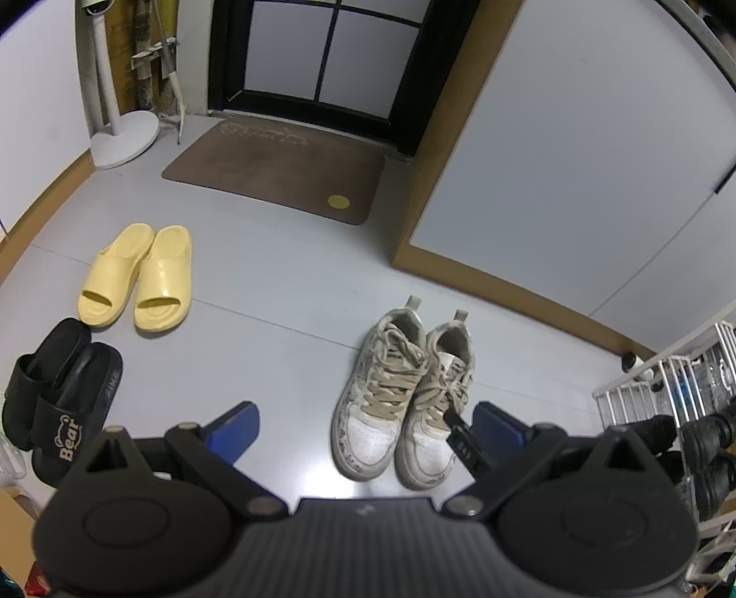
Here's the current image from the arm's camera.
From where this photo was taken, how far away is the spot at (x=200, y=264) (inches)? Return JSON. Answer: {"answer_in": 24.5}
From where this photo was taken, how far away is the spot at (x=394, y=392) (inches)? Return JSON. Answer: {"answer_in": 19.4}
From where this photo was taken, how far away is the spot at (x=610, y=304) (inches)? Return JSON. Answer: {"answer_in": 25.4}
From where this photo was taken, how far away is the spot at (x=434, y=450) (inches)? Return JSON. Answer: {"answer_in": 19.1}
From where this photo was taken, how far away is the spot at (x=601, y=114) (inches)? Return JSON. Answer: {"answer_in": 13.1}
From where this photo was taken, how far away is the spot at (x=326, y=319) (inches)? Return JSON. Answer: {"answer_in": 24.7}
